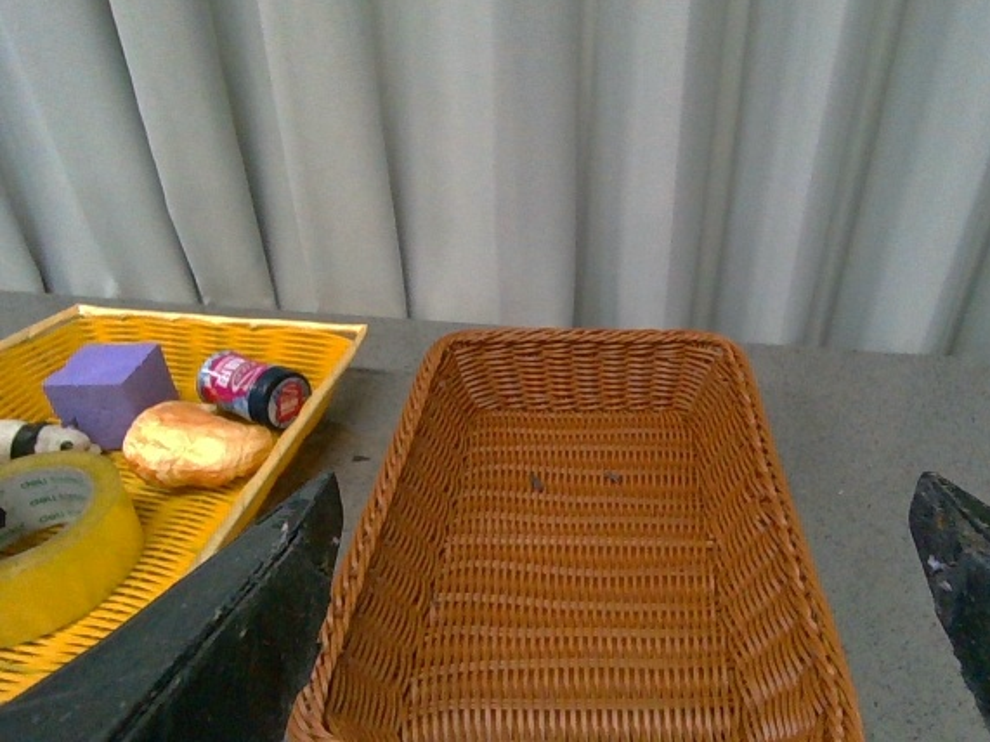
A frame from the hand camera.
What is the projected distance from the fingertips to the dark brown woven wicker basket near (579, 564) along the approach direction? 21.2 cm
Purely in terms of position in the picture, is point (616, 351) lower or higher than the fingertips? Higher
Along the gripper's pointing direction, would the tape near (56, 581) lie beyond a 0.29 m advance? Nope
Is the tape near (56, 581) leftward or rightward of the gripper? Left
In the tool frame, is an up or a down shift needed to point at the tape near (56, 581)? Down
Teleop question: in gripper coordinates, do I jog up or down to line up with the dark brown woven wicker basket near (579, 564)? Down
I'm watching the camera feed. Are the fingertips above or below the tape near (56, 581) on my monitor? Above
